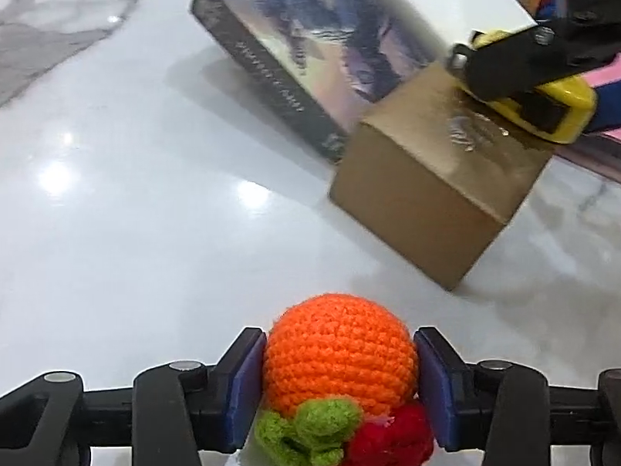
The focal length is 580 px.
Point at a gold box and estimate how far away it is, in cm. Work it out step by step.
Location: (435, 184)
Endpoints: (366, 113), (508, 225)
Size in pixels = √((508 - 366)² + (225 - 113)²) = 181 px
Physical size ≈ 5.6 cm
Depth = focal length · physical size / size in pixels = 580 · 5.6 / 181 = 17.9 cm
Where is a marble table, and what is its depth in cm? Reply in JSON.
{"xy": [34, 168], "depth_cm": 18.5}
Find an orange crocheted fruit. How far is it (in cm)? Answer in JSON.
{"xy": [339, 369], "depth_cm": 12.3}
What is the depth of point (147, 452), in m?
0.073
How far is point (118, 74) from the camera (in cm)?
22.3
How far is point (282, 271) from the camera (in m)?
0.189
